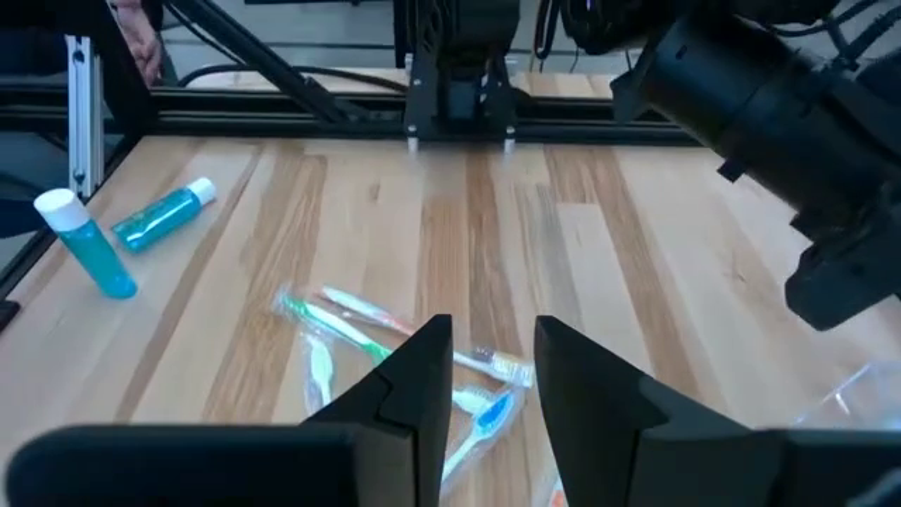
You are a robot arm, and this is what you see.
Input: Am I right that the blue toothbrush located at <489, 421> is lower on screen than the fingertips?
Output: Yes.
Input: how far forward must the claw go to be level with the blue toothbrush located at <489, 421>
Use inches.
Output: Estimated 5.6 inches.
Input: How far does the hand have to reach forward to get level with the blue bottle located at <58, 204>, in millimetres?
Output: 193 millimetres or so.
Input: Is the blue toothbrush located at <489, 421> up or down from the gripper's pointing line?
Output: Go down.
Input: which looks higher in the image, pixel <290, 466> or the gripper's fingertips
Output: The gripper's fingertips are higher in the image.
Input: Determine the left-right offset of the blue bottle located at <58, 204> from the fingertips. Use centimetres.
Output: Around 26.9 centimetres to the left.
